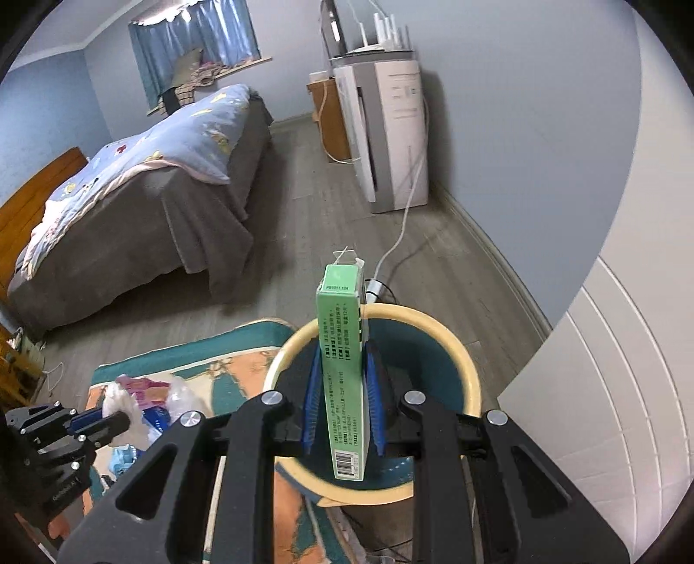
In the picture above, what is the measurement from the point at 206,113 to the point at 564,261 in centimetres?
130.7

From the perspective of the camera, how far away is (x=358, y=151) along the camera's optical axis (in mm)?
846

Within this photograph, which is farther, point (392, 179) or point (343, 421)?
point (392, 179)

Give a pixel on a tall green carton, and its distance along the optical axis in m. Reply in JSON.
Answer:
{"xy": [343, 368], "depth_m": 0.111}

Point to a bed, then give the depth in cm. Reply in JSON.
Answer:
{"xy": [142, 191], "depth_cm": 57.9}

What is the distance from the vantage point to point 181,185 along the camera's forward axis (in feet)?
1.993

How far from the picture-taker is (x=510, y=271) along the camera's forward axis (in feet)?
1.965

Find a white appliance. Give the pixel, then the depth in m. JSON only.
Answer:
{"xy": [390, 130], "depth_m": 0.762}

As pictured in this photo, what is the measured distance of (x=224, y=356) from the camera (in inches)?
15.01

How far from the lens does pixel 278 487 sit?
9.46 inches

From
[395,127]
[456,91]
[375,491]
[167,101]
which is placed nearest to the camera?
[375,491]

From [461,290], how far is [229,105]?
1388 millimetres

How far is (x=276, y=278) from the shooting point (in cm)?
85.0

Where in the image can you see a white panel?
[607,391]

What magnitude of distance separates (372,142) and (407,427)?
2.911ft

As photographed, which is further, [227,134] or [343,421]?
[227,134]

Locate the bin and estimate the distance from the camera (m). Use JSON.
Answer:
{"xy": [470, 378], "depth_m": 0.271}

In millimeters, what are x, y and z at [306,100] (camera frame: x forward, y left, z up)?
(2507, 420, 2106)

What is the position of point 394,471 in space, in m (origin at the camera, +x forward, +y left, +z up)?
(0.406, -0.096, -0.352)

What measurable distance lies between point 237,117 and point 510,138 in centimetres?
120.1

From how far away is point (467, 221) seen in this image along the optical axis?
0.783m

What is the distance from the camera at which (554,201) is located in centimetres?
37.5
